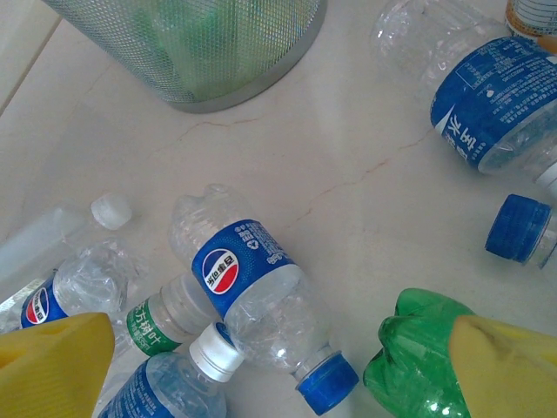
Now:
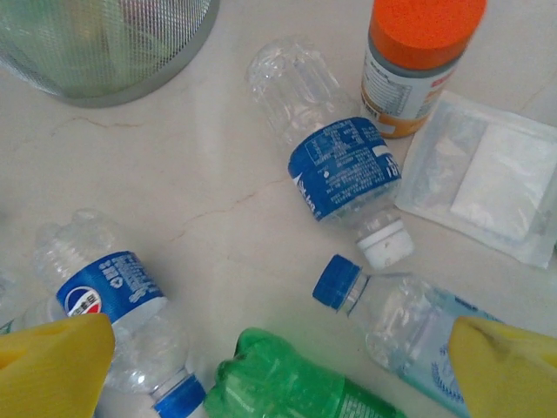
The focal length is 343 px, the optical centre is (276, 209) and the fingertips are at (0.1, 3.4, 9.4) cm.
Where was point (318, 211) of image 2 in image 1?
[480, 143]
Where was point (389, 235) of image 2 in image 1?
out of view
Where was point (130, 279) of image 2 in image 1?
[265, 244]
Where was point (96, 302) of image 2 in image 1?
[233, 264]
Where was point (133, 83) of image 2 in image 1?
[253, 77]
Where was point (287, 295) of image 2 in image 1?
[443, 264]
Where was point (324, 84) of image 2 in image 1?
[466, 13]
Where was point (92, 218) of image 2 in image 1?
[222, 191]
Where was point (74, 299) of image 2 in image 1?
[211, 262]
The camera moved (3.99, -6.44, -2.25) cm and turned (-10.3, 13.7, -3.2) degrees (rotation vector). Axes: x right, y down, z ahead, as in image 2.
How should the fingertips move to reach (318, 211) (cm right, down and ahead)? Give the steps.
Same point in image 1: (480, 143)
Lens distortion: small
Corrected for the turn = (480, 143) rotated by (10.3, -13.7, 3.2) degrees = (392, 96)
Parallax in y = 96 − 211 = -115 px
Pixels from centre = 96 − 209 = -113 px
Depth = (focal length × move down − pixels from centre × move ahead) / parallax = (343 × (-6.44) − (-113) × (-2.25)) / (-115) = (-2208.92 − 254.25) / (-115) = -2463.17 / (-115) = 21.4 cm
Right of the camera = (x − centre x) × depth / focal length = (318 − 276) × 21.4 / 343 = 2.6 cm
Down from the camera = (y − centre y) × depth / focal length = (211 − 209) × 21.4 / 343 = 0.1 cm
From the fingertips = (right, down, depth) − fingertips = (2.6, 0.1, 21.4) − (0.1, 3.4, 9.4) = (2.5, -3.3, 12.0) cm
Would closing now pinch that exact spot? no
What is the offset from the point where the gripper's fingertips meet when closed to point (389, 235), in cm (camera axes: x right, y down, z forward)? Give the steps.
Same point in image 1: out of view, so can't triangulate
Estimated depth ≈ 20.3 cm
Right of the camera = (x − centre x) × depth / focal length = (389 − 276) × 20.3 / 343 = 6.7 cm
Down from the camera = (y − centre y) × depth / focal length = (235 − 209) × 20.3 / 343 = 1.5 cm
From the fingertips = (right, down, depth) − fingertips = (6.7, 1.5, 20.3) − (0.1, 3.4, 9.4) = (6.6, -1.9, 10.9) cm
Would closing now pinch that exact spot? no
